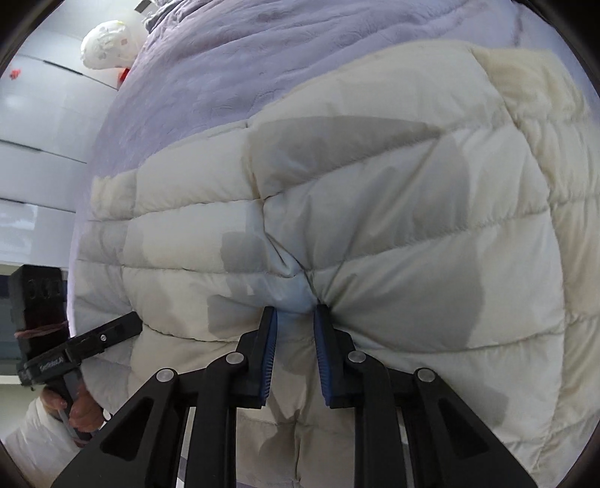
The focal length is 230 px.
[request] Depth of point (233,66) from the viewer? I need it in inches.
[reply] 7.4 inches
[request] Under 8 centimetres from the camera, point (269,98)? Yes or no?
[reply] no
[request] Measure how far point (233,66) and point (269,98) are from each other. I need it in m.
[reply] 0.102 metres
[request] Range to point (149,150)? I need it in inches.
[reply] 9.4 inches
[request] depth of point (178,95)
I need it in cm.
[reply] 23.3 centimetres
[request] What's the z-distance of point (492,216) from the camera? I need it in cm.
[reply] 6.4 centimetres
